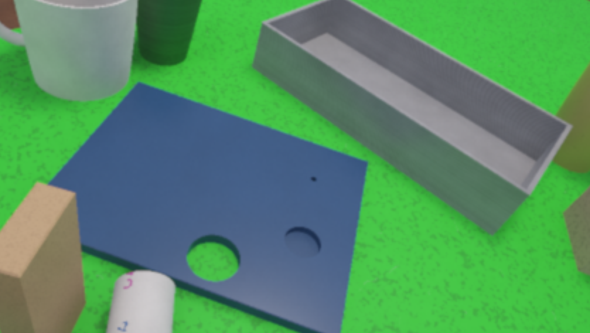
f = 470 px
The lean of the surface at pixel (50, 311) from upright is 0°.
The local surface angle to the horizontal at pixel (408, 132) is 90°.
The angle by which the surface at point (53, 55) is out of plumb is 4°.
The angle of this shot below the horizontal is 43°.
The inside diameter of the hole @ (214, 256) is 3 cm.
